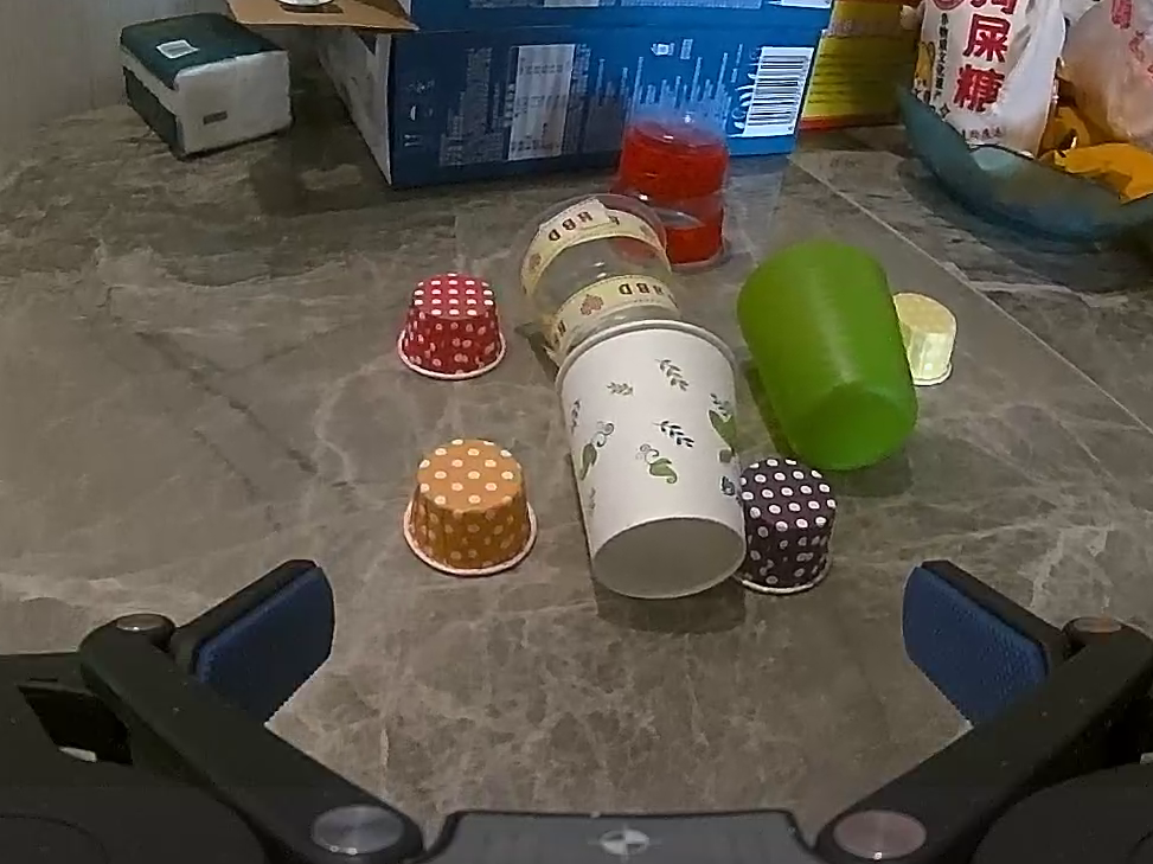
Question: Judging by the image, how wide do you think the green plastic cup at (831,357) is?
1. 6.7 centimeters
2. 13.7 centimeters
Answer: 1

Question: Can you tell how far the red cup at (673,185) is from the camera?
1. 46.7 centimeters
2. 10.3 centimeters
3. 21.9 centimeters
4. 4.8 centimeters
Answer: 1

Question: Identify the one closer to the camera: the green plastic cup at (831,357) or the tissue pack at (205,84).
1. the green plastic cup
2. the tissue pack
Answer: 1

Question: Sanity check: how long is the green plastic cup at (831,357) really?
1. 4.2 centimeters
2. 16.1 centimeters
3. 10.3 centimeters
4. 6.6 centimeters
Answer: 3

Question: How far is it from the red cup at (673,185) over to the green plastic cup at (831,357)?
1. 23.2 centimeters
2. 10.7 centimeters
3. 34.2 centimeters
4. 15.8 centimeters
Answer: 4

